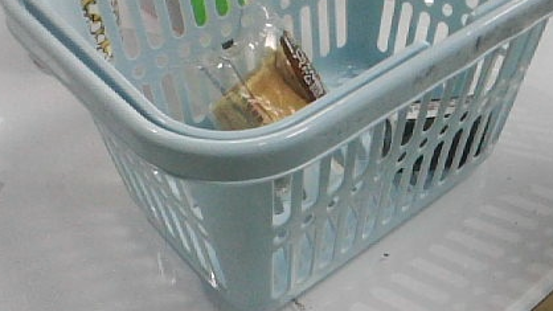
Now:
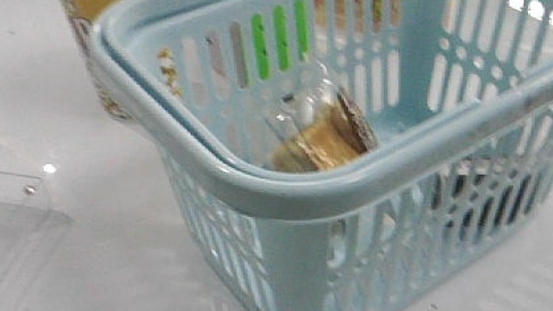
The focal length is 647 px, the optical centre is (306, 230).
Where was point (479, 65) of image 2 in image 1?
[429, 2]
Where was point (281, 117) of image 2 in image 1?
[220, 65]
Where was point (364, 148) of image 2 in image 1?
[312, 95]
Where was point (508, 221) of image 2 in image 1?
[459, 164]
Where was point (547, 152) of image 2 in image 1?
[498, 92]
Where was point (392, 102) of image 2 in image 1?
[340, 44]
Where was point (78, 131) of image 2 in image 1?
[3, 85]
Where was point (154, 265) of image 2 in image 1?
[94, 227]
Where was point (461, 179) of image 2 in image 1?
[410, 123]
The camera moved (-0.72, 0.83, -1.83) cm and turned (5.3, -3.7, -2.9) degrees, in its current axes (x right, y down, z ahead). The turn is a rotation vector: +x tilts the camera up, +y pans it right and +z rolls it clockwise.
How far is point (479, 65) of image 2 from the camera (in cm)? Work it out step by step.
Same point in image 1: (429, 2)
Lens distortion: small
Without the rotation = (429, 2) rotated by (-5.3, 3.7, 2.9) degrees = (479, 72)
Shift in y = 72 − 65 = 7 px, too small to triangulate
Depth ≈ 54.7 cm
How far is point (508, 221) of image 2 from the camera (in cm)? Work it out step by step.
Same point in image 1: (459, 164)
Lens distortion: small
Without the rotation = (459, 164) rotated by (-5.3, 3.7, 2.9) degrees = (505, 232)
Shift in y = 232 − 221 = 11 px
Pixels from centre = 232 − 230 = 2 px
Depth = (focal length × move down − pixels from centre × move ahead) / shift = (647 × 0.83 − 2 × (-1.83)) / 11 = (537.01 − (-3.66)) / 11 = 540.67 / 11 = 49.2 cm
